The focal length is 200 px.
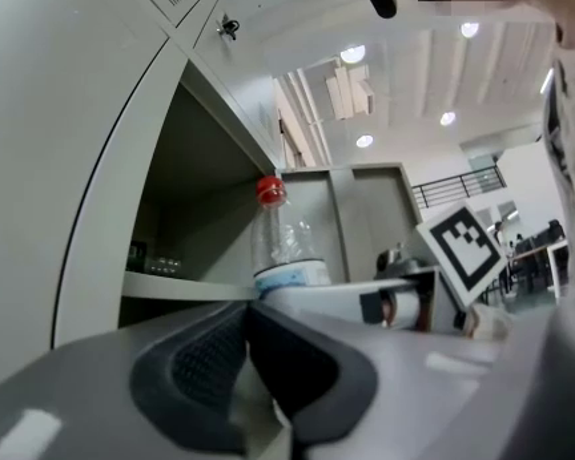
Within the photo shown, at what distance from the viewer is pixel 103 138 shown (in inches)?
2.71

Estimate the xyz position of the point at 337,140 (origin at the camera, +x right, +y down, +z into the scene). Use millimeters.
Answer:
(1332, -2227, 4844)

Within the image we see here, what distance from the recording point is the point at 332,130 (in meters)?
4.71

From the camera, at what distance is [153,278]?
14.2 centimetres

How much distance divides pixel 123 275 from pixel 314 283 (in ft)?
0.42

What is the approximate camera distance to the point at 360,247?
0.32 meters

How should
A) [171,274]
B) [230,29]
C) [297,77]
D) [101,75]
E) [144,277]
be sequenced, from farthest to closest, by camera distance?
[297,77], [171,274], [230,29], [144,277], [101,75]

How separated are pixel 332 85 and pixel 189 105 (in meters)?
4.84

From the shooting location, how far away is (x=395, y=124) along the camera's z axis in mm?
4030

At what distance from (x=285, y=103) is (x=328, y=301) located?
470.2cm

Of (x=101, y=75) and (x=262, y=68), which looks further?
(x=262, y=68)

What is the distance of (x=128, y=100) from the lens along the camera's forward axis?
83mm

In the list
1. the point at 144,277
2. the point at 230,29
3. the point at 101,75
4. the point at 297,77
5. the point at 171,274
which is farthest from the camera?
the point at 297,77

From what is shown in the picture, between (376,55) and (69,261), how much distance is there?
14.666ft

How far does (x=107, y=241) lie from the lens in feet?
0.23

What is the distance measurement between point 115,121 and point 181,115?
16.5 centimetres

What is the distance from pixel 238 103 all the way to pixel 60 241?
27.4 cm

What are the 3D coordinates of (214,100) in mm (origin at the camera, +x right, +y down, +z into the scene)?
(-82, -157, 199)

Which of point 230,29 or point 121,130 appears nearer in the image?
point 121,130

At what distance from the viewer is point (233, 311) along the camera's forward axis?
99 mm

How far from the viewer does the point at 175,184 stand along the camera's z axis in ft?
1.30

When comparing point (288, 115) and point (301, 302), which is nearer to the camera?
point (301, 302)

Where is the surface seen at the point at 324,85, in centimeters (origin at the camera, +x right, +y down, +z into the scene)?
(95.7, -315.3, 387.1)
